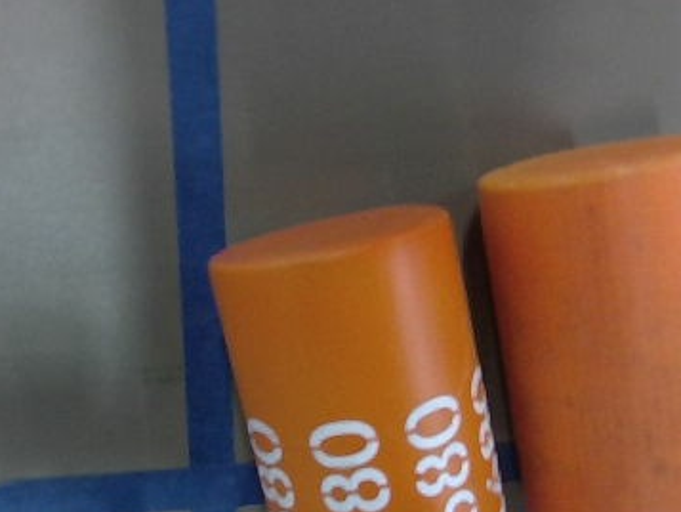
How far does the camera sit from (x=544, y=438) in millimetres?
181

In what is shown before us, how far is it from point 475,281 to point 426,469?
0.190 ft

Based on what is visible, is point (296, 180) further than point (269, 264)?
Yes

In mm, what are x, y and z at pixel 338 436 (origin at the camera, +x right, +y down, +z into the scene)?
(0, 31, 153)

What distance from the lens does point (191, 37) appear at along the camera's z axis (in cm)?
18.0

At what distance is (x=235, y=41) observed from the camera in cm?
18.2

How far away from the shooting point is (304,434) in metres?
0.154

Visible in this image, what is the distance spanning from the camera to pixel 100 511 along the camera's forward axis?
7.35 inches

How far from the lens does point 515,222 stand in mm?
171

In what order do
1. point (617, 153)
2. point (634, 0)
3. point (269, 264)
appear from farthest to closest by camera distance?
point (634, 0) → point (617, 153) → point (269, 264)

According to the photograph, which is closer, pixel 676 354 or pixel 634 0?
pixel 676 354

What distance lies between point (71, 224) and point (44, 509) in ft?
0.202

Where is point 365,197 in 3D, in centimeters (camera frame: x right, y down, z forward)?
(0.5, -1.2, 19.3)

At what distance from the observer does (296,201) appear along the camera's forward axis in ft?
0.620

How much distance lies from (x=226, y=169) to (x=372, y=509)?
76 millimetres

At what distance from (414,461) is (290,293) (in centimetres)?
3.7

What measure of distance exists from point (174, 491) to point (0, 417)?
0.040 metres

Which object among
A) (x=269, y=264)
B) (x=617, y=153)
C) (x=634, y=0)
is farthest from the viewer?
(x=634, y=0)

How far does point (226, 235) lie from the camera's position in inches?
7.33

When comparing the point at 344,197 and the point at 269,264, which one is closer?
the point at 269,264

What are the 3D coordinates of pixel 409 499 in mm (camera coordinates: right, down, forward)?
(12, 43, 155)

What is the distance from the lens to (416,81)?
0.629ft

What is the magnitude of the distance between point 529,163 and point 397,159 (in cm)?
2.8
